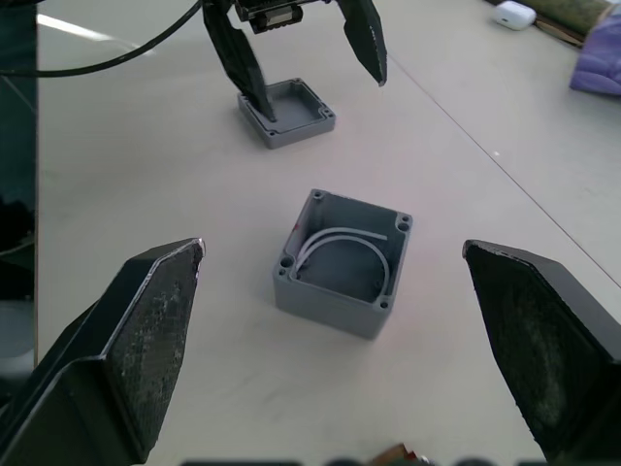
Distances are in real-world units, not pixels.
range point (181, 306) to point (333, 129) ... 309 millimetres
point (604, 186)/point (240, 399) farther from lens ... Point (604, 186)
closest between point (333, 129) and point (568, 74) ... Point (333, 129)
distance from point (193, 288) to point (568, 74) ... 537 millimetres
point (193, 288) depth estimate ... 98 millimetres
